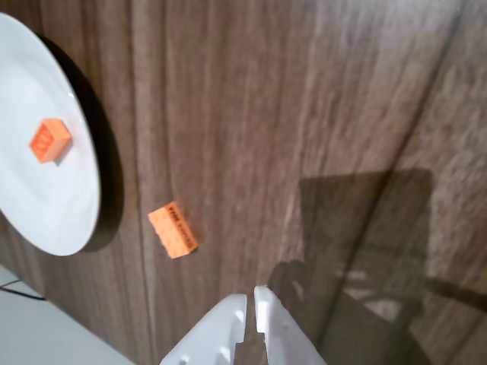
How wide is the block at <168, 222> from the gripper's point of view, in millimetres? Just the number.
20
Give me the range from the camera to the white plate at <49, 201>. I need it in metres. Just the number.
0.250
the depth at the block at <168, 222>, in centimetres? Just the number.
17.3
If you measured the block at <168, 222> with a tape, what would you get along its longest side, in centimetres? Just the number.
3.4
